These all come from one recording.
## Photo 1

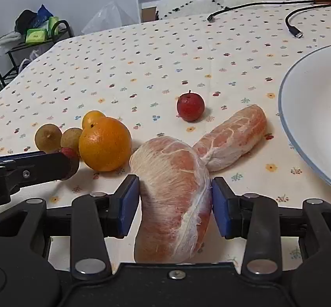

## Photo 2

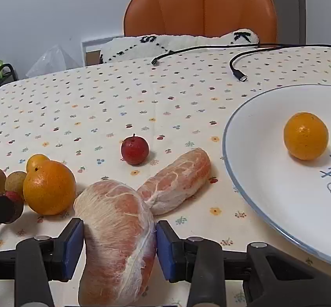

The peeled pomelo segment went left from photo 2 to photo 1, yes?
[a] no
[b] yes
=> a
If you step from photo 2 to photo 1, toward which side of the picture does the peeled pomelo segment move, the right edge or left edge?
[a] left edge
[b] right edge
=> b
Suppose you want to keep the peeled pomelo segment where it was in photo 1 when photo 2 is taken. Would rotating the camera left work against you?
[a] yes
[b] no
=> b
